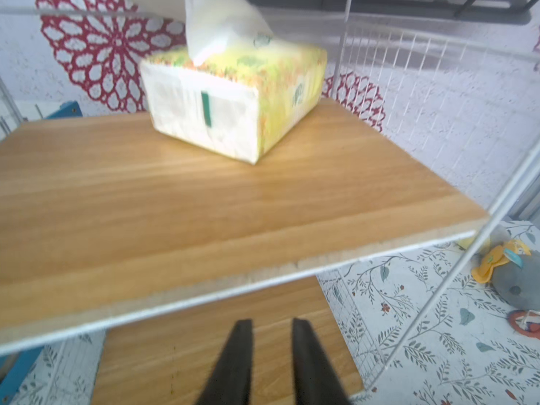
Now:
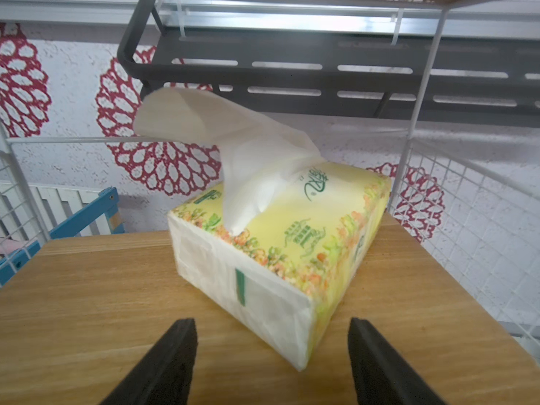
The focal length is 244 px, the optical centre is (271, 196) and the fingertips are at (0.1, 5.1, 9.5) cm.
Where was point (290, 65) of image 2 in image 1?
out of view
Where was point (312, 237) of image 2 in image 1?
[257, 63]
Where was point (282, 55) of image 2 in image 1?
out of view
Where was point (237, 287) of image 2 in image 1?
[204, 112]
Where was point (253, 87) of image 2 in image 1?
out of view
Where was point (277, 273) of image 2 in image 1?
[231, 80]
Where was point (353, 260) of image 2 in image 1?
[293, 101]
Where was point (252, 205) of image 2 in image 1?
[210, 46]
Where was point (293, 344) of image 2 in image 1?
[247, 141]
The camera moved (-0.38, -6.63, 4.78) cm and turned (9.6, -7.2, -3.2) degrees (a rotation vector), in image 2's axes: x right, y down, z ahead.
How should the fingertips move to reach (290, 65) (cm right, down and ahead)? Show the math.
Match in image 1: out of view, so can't triangulate
Estimated depth ~ 26.9 cm
Right of the camera ~ 2.2 cm
Down from the camera ~ -13.5 cm
From the fingertips = (right, down, depth) - fingertips = (2.2, -13.5, 26.9) - (0.1, 5.1, 9.5) = (2.1, -18.6, 17.4) cm
Is that point where the fingertips would close? no
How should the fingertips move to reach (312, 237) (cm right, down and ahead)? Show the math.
Match in image 1: (257, 63)
Lens distortion: small, but non-square pixels can throw off triangulation
Estimated depth ~ 11.7 cm
Right of the camera ~ 2.0 cm
Down from the camera ~ 1.8 cm
From the fingertips = (right, down, depth) - fingertips = (2.0, 1.8, 11.7) - (0.1, 5.1, 9.5) = (1.9, -3.3, 2.2) cm
Is that point where the fingertips would close? no
